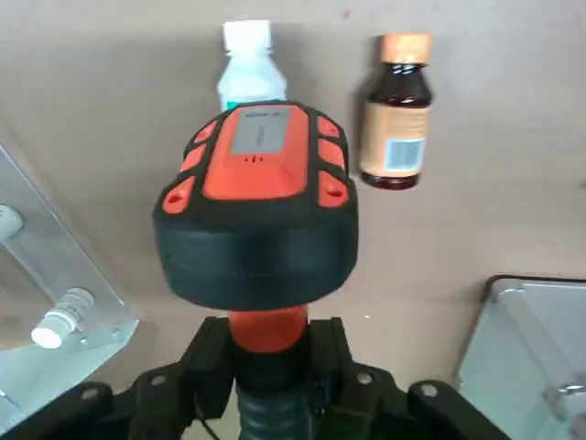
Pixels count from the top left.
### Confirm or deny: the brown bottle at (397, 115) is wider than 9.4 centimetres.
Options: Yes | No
No

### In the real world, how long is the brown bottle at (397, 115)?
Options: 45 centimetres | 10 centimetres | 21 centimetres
10 centimetres

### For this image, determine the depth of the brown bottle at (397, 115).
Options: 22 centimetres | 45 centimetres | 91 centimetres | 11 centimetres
22 centimetres

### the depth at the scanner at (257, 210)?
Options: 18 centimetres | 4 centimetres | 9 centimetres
9 centimetres

